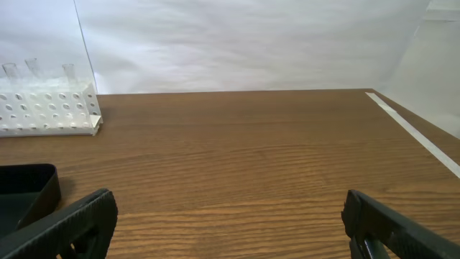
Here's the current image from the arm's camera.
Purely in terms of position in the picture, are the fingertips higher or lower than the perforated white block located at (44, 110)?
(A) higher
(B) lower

B

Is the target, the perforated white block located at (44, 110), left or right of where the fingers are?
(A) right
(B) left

B

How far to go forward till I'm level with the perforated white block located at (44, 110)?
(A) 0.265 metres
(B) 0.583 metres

A

